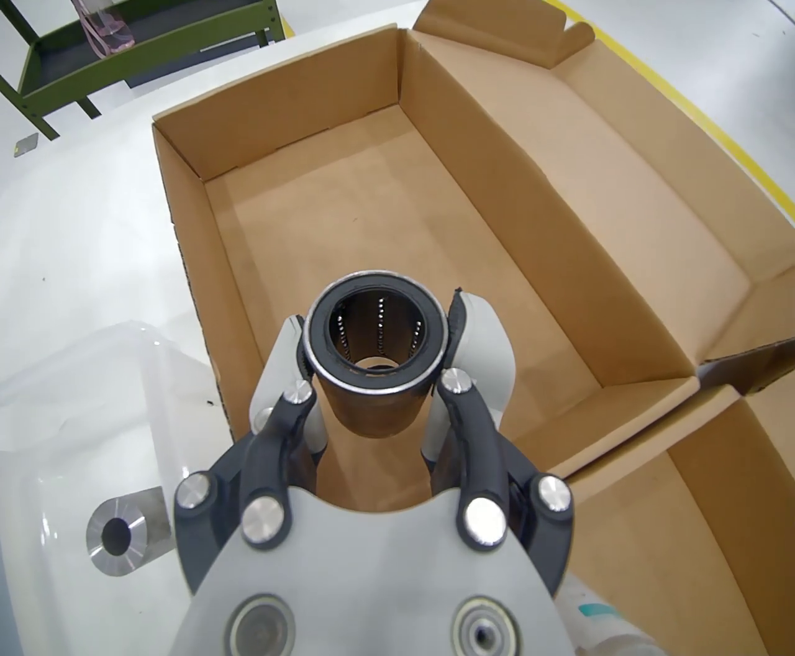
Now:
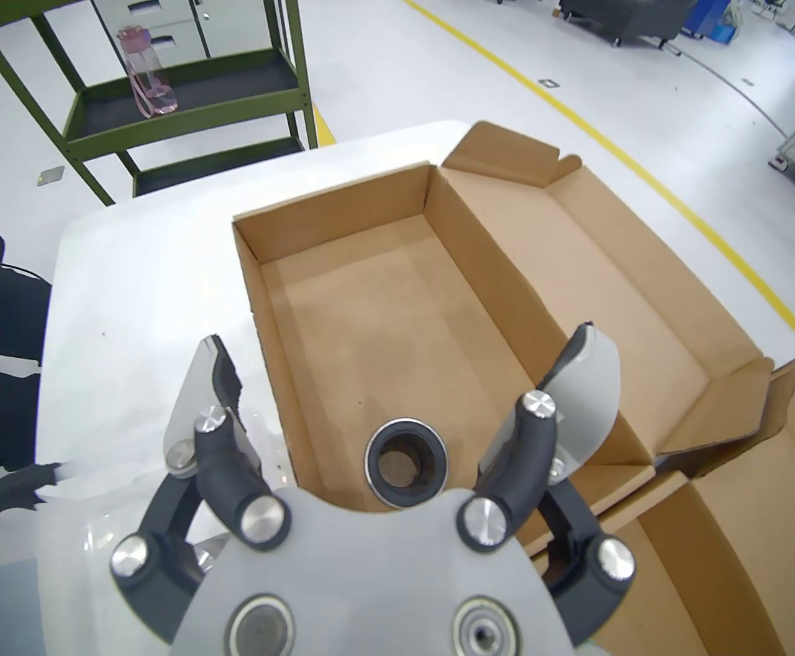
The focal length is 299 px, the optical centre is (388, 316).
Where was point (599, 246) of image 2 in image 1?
[620, 134]
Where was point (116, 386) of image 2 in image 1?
[59, 332]
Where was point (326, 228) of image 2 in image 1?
[277, 128]
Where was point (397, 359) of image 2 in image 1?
hidden
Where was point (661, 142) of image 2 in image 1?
[683, 52]
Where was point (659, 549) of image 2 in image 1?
[694, 483]
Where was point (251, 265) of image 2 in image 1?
[184, 175]
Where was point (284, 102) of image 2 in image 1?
[248, 20]
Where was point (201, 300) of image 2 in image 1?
[142, 230]
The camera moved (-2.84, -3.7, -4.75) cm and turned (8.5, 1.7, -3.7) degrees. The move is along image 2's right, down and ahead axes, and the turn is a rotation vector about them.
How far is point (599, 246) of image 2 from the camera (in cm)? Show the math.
Match in image 1: (620, 134)
Lens distortion: too large to triangulate
Depth by eye ≈ 36.0 cm
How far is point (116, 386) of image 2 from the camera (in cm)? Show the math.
Match in image 1: (59, 332)
Lens distortion: too large to triangulate
Depth by eye ≈ 26.9 cm
